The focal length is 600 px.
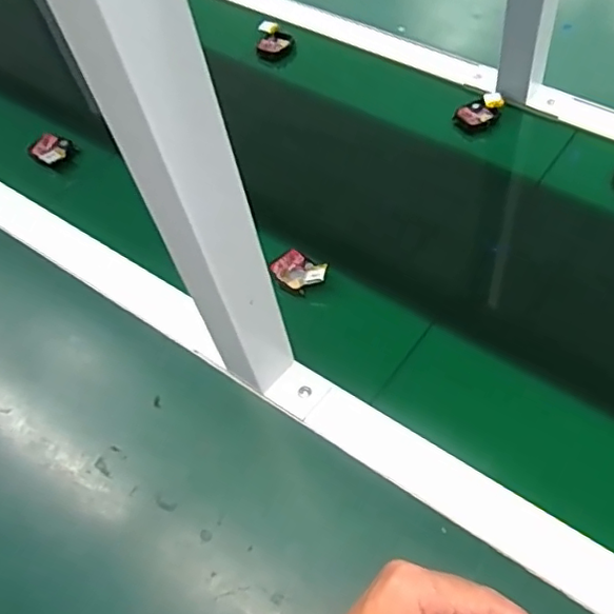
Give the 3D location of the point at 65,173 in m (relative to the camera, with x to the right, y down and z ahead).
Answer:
(-0.252, -0.139, 0.695)

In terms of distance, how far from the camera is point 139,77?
272 mm

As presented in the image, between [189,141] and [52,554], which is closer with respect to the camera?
[189,141]

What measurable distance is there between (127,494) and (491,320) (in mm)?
690

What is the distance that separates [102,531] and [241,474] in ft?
0.336

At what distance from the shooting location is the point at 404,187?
607 millimetres

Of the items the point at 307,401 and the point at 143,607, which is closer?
the point at 143,607

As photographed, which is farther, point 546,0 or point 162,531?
point 546,0

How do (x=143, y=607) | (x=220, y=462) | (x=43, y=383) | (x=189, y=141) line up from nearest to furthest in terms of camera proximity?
(x=189, y=141)
(x=143, y=607)
(x=220, y=462)
(x=43, y=383)

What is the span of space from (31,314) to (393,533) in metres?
0.367

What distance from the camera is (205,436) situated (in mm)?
464

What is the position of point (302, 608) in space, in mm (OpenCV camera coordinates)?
(-2, 197, 377)

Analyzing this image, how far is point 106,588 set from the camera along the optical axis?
409 mm

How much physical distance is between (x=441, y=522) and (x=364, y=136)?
1.169ft

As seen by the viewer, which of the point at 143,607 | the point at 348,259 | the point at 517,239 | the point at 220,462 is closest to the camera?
the point at 143,607

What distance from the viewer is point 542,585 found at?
1.169 ft

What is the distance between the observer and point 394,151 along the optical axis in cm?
58.5

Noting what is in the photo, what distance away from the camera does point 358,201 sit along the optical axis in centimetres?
59.6

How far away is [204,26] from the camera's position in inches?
28.60

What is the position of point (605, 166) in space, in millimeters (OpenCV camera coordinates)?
(300, -140, 576)

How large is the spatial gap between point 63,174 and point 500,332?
2.205ft

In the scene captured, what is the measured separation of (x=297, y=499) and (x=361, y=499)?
46mm

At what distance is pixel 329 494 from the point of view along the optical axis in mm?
411
